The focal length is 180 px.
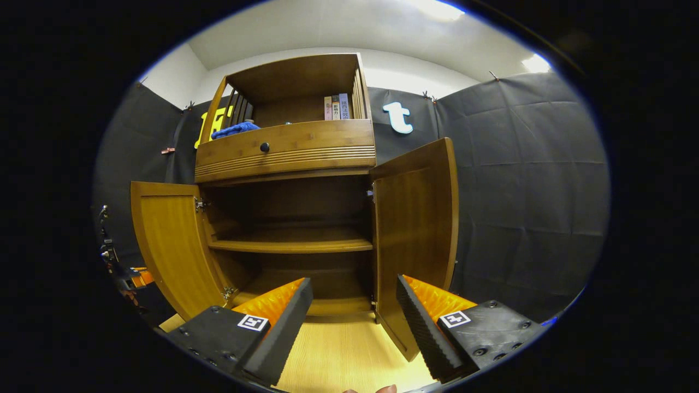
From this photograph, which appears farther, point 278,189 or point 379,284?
point 278,189

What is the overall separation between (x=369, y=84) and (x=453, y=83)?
95.6 cm

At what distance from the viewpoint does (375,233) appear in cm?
43.4

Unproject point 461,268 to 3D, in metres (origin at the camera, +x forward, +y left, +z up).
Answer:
(0.920, -0.741, -0.512)

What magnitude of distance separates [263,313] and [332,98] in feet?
2.715

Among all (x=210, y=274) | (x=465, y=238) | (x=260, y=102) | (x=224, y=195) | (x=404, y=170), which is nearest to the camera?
(x=404, y=170)

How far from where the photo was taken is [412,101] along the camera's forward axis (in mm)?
1070

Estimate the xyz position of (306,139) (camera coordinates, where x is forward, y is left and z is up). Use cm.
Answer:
(42.2, 11.7, 18.2)

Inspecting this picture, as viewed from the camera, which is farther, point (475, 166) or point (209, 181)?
point (475, 166)

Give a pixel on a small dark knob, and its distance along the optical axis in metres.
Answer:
(265,146), 0.394 metres

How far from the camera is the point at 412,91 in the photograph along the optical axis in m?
1.078

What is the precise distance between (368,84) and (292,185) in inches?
39.46

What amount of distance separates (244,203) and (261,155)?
447 millimetres

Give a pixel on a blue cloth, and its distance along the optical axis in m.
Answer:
(234, 129), 0.436 m

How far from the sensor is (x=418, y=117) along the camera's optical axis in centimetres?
107.3

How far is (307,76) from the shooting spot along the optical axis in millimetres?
583

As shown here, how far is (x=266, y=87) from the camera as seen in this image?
603mm

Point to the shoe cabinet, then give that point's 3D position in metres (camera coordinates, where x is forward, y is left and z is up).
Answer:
(289, 219), at (0.785, 0.288, -0.098)

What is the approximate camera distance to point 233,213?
24.68 inches

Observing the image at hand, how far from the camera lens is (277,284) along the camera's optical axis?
0.657 metres
